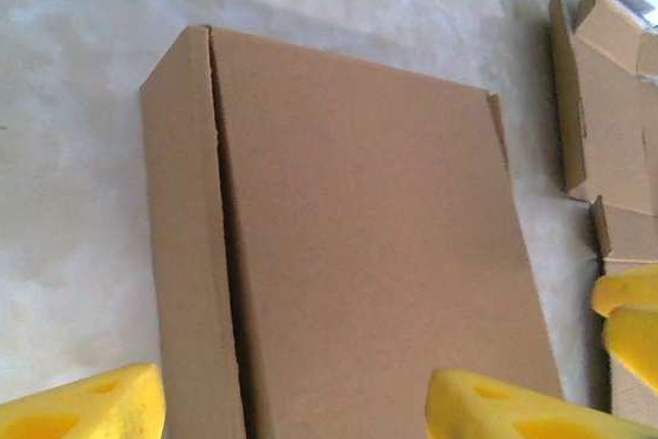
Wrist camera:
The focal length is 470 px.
need to line the fingers up with the cardboard box located at (367, 236), which way, left or right?
A. right
B. left
Answer:
A
how much further forward from the fingertips to the cardboard box located at (367, 236)
A. 28 mm
B. 43 mm
C. 19 mm
D. 65 mm
Answer:
D
